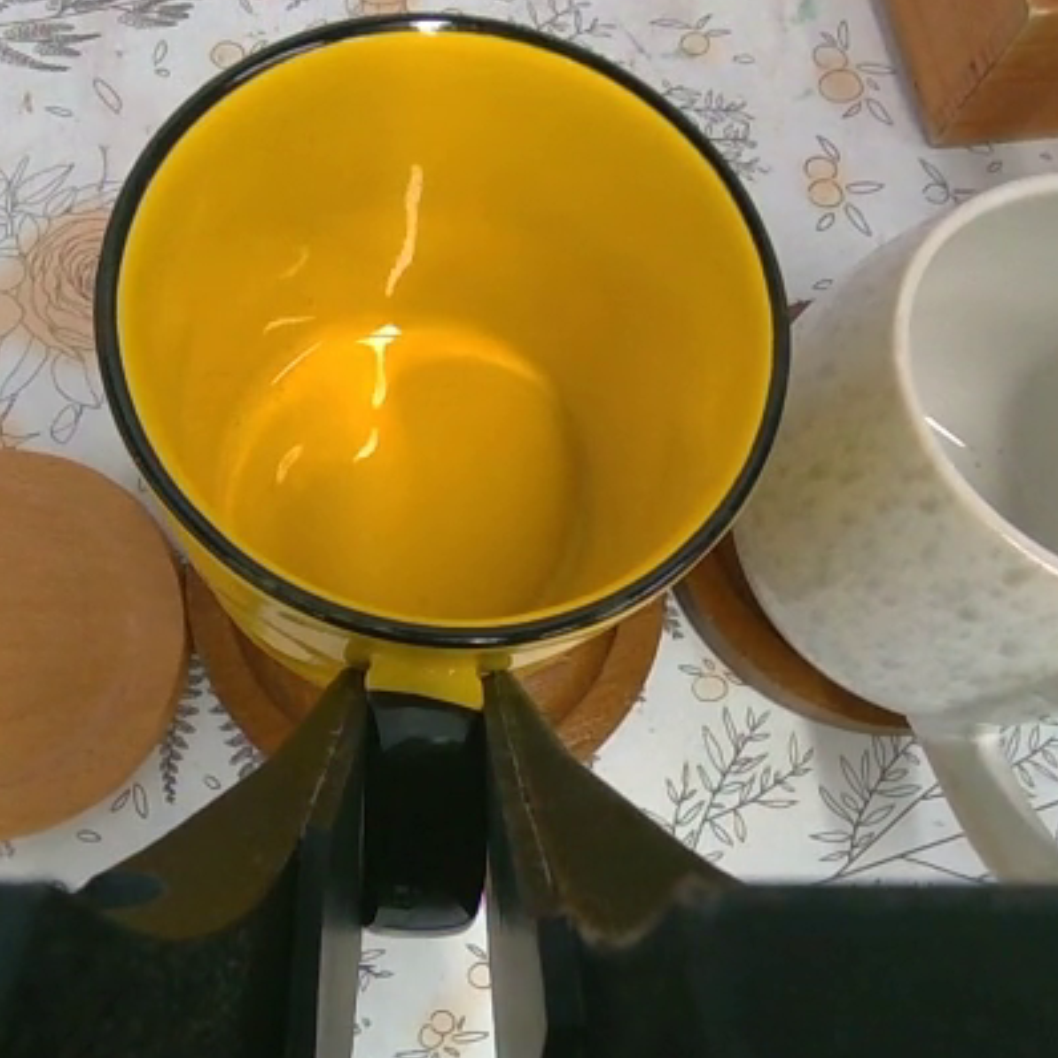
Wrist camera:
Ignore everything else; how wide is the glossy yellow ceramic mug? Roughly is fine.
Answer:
approximately 9 cm
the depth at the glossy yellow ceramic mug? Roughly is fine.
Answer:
approximately 18 cm
